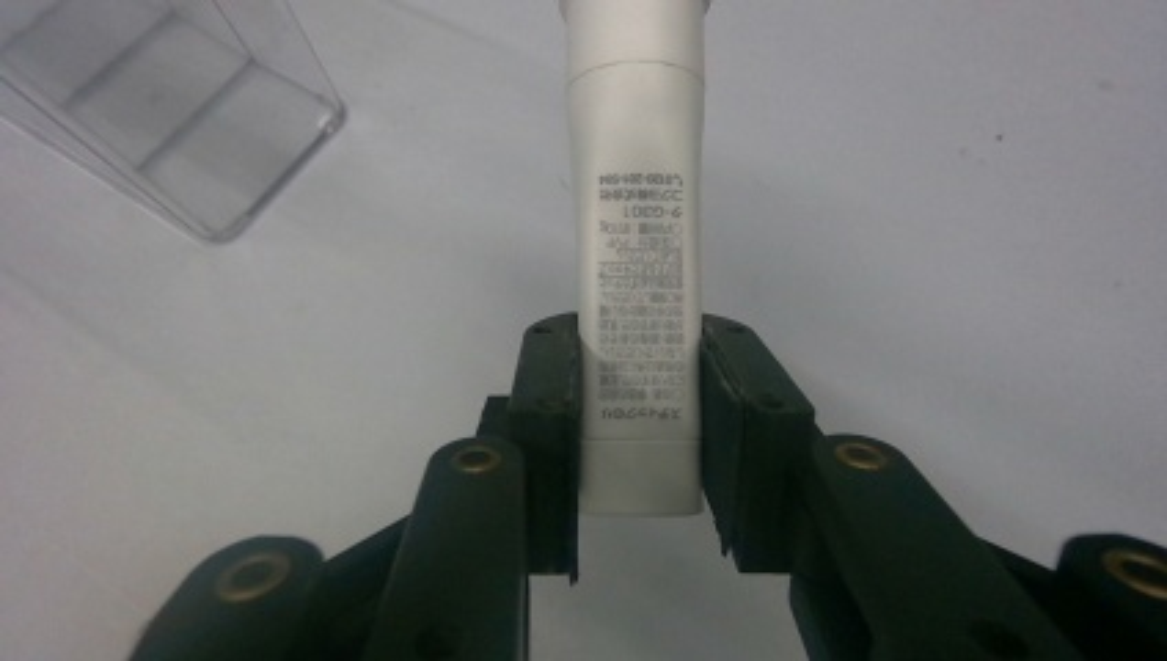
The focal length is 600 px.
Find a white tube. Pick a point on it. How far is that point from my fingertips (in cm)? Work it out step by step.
Where the fingertips would meet: pixel (629, 364), depth ≈ 11.2 cm
White tube: pixel (634, 37), depth ≈ 7.6 cm
Forward = object depth - fingertip depth = 7.6 - 11.2 = -3.6 cm
Right of the fingertips ≈ -0.2 cm
Down from the fingertips ≈ -4.4 cm
Straight-line distance = √(forward² + right² + down²) = √((-3.6)² + (-0.2)² + (-4.4)²) = 5.7 cm
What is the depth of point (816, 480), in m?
0.065
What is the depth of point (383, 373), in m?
0.154
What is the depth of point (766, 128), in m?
0.177
